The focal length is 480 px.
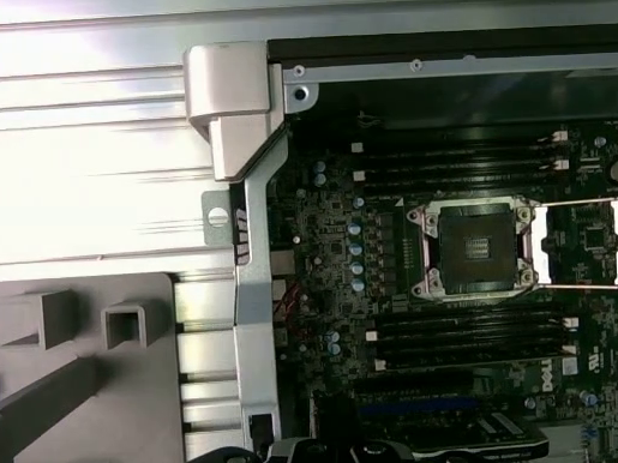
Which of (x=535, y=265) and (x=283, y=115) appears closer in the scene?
(x=283, y=115)

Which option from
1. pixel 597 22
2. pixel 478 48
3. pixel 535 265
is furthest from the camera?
pixel 597 22

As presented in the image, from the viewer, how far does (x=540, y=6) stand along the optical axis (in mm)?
371

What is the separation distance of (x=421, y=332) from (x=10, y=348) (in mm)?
297

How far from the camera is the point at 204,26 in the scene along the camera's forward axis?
367mm

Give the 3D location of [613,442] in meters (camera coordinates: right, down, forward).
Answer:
(0.237, 0.163, 0.358)

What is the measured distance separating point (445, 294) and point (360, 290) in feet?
0.21

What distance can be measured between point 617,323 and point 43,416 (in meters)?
0.41

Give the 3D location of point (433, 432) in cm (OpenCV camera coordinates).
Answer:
(8.2, 13.2, 30.5)

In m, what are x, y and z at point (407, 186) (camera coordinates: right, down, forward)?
(0.073, -0.033, 0.354)

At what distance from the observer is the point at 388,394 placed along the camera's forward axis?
351 mm

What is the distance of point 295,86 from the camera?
20.5 centimetres

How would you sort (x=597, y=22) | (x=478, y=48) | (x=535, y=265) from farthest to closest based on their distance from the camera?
(x=597, y=22) > (x=535, y=265) > (x=478, y=48)

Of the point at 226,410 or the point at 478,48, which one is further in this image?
the point at 226,410

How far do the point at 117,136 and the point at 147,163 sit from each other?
0.03m

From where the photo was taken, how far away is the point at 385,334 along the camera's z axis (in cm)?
34.7

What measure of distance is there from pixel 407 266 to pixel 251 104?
0.648 feet

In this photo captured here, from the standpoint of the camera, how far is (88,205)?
365mm

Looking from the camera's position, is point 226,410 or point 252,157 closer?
point 252,157

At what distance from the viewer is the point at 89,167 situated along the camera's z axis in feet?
1.20

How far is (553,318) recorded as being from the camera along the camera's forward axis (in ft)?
1.16

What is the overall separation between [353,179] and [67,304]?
0.23 m

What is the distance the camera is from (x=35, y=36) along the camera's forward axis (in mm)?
365
